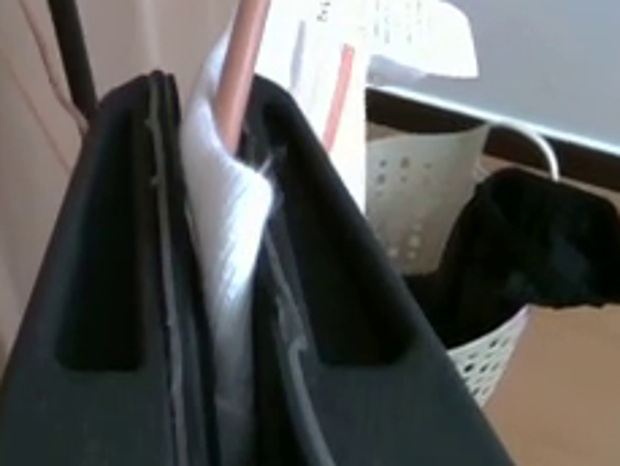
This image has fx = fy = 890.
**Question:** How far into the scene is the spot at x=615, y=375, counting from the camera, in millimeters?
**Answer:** Somewhere near 1568 mm.

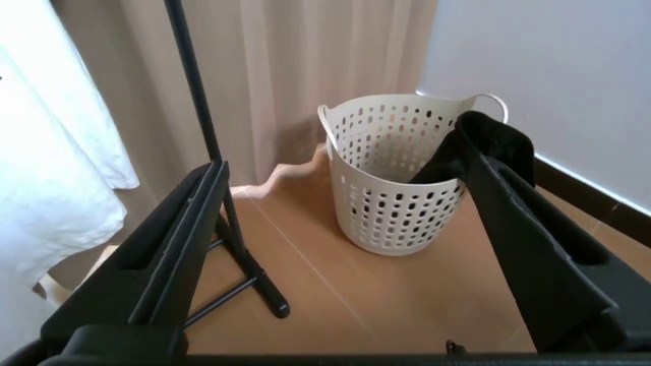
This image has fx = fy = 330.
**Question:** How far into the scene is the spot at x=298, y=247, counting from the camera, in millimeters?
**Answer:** Somewhere near 985 mm.

